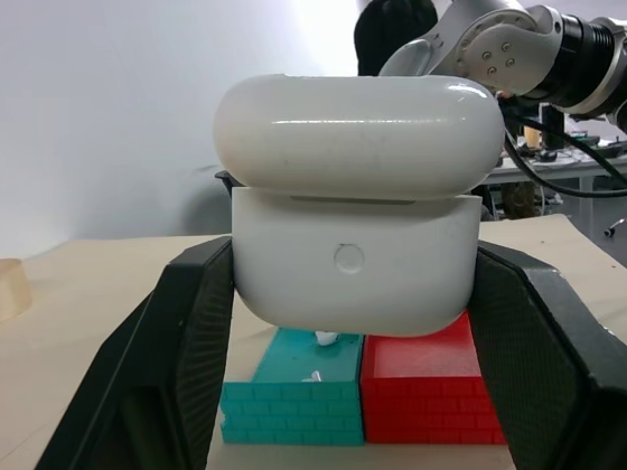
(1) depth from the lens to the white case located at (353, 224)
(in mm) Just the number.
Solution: 85
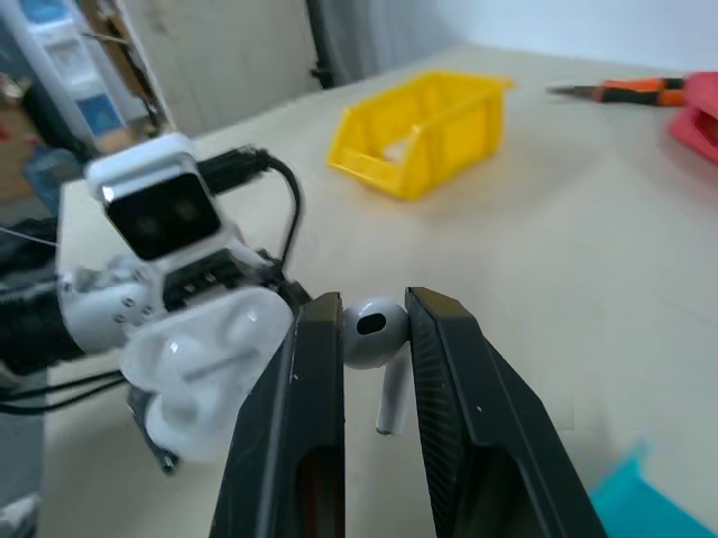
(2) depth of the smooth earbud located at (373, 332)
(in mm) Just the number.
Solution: 96
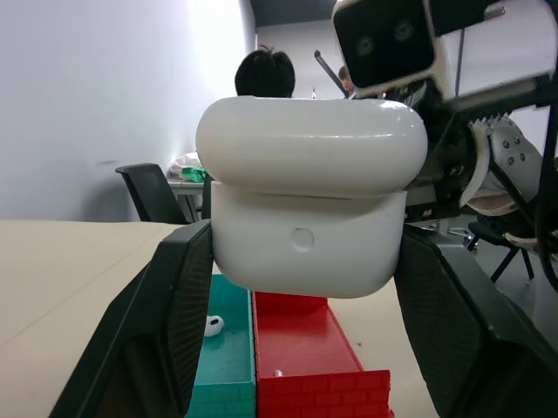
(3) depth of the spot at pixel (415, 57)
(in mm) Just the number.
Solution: 148
